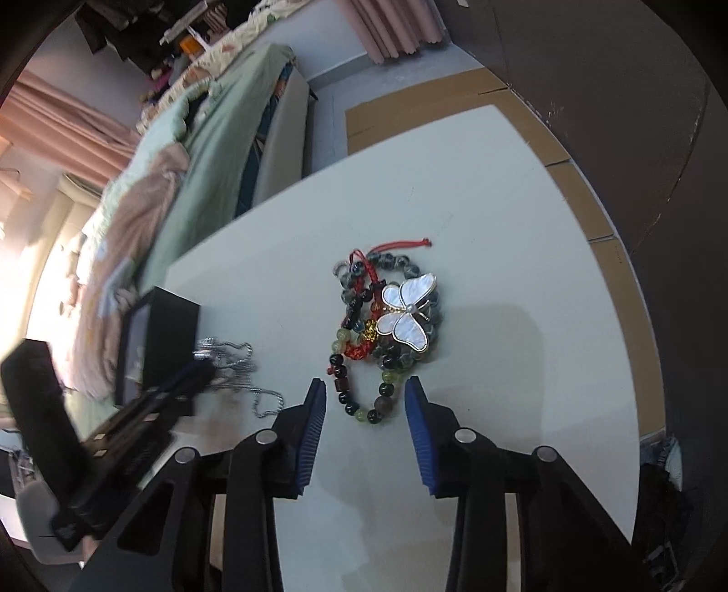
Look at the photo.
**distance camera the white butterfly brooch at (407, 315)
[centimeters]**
Roughly 14.4 centimeters from the viewpoint.

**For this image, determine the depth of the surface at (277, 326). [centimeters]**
20.0 centimeters, roughly.

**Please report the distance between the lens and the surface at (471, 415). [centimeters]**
The depth is 12.4 centimeters.

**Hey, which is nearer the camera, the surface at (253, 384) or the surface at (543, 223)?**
Pretty sure it's the surface at (543, 223).

